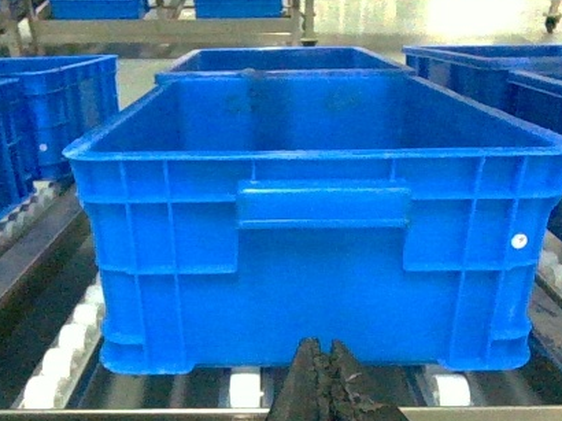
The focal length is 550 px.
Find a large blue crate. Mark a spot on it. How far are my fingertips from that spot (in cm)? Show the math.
Where the fingertips would meet: at (311, 379), depth ≈ 10.1 cm
Large blue crate: at (269, 209), depth ≈ 32.4 cm
Ahead = object depth - fingertip depth = 32.4 - 10.1 = 22.3 cm
Right of the fingertips ≈ -0.5 cm
Down from the fingertips ≈ -5.0 cm
Straight-line distance = √(ahead² + right² + down²) = √(22.3² + (-0.5)² + (-5.0)²) = 22.9 cm
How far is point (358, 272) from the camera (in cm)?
36.0
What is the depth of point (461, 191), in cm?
33.4
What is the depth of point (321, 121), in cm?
73.4
